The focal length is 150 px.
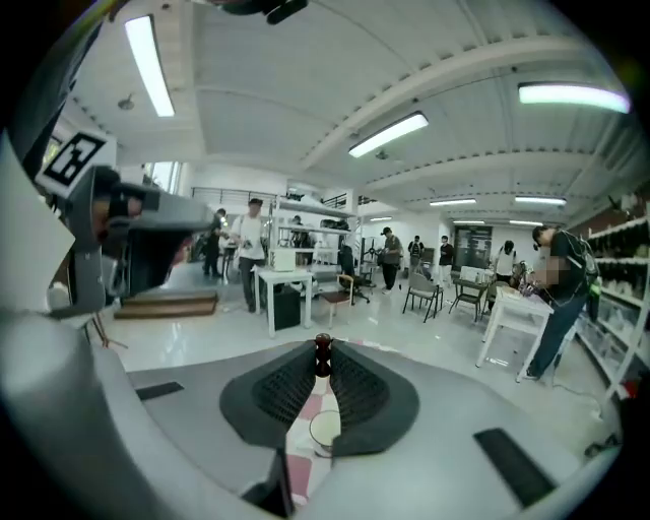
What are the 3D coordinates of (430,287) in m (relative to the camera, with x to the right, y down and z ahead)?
(1.604, 0.399, 2.066)

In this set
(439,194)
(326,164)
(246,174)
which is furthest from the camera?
(246,174)

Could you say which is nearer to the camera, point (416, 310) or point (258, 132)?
point (258, 132)

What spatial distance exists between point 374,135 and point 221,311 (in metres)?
3.347

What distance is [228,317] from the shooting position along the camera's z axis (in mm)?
1993

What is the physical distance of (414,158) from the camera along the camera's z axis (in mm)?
2349

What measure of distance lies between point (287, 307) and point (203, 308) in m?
1.377

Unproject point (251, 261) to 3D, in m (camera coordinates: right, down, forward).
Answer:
(-1.107, -0.007, 2.146)

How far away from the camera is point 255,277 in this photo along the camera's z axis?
85.08 inches

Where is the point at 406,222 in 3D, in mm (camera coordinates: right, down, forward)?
(3141, -1515, 5421)

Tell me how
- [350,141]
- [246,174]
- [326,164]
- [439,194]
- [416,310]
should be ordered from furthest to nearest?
[246,174] → [439,194] → [326,164] → [416,310] → [350,141]

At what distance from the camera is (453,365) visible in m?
1.197

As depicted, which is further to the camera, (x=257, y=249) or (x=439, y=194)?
(x=439, y=194)

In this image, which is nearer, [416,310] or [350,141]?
[350,141]

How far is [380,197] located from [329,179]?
186.2 centimetres

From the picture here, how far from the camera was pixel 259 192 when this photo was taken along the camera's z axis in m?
6.150

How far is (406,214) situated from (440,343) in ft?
16.676

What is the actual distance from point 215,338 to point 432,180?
5.053 m

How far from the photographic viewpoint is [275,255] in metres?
1.825

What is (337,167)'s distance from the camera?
121.01 inches

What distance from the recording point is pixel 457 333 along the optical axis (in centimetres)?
175.1

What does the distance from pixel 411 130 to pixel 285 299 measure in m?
2.542

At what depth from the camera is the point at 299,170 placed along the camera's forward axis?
289.9cm
